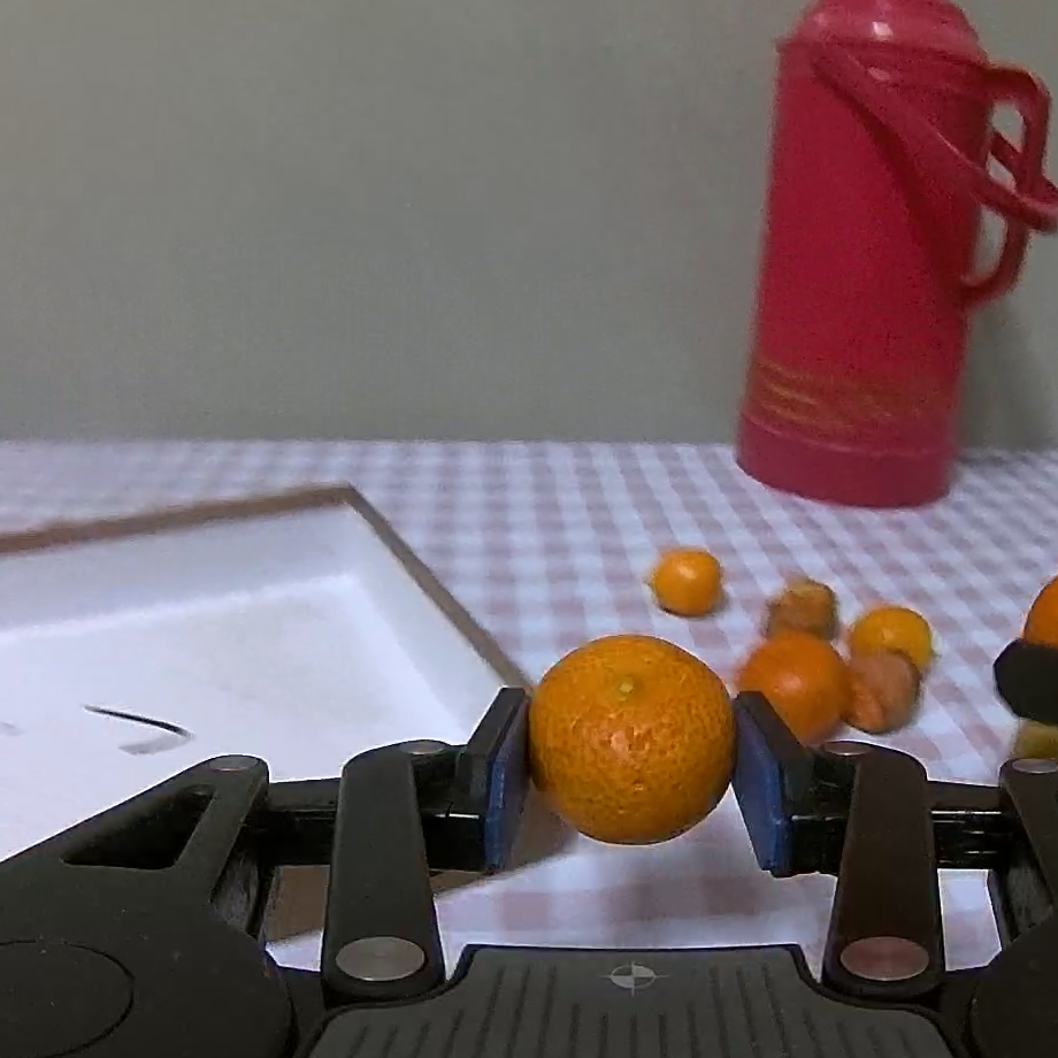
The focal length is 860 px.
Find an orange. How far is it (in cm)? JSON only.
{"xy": [630, 728], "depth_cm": 13.1}
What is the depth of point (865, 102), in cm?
43.6
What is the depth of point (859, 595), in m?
0.420
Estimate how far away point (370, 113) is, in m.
0.540
